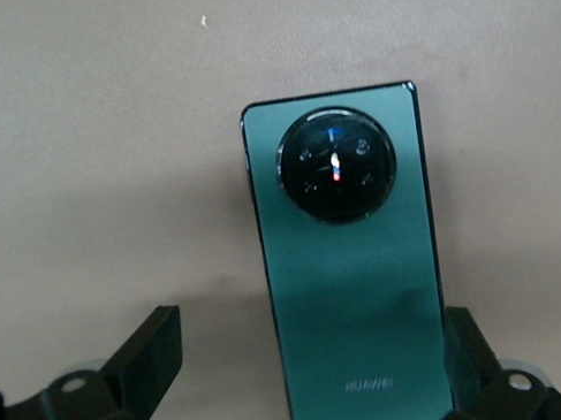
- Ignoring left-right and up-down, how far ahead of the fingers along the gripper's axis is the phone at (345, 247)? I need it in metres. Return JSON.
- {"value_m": 0.017}
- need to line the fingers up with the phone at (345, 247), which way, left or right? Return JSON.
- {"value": "right"}
